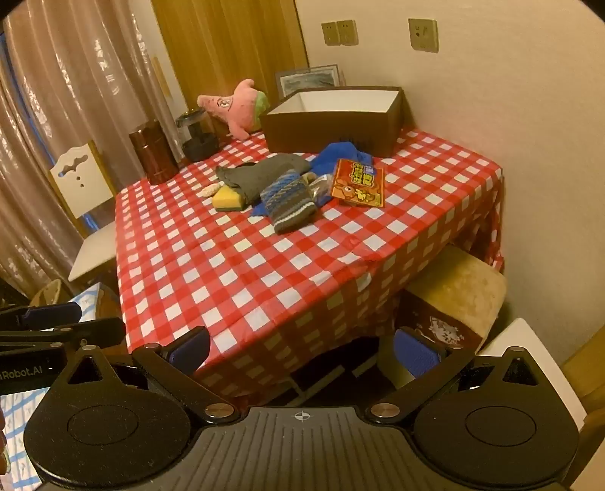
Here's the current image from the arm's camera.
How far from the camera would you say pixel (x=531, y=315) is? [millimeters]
624 mm.
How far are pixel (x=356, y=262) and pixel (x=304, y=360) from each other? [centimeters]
20.4 cm.
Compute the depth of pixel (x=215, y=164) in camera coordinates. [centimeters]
77.7 cm.
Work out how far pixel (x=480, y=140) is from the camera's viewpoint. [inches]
21.3 in.
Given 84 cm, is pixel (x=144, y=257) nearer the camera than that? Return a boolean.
True
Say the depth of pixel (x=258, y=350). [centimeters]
38.2 cm.
